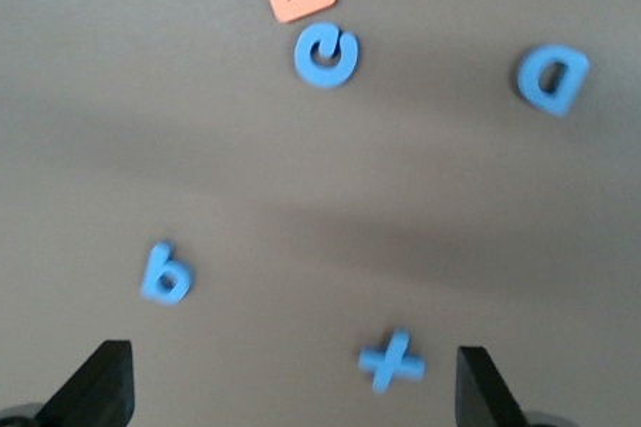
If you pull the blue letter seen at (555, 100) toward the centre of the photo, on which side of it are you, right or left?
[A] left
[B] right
A
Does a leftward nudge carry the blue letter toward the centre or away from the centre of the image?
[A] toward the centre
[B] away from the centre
A
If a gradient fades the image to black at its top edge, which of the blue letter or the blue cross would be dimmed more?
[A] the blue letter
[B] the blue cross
A
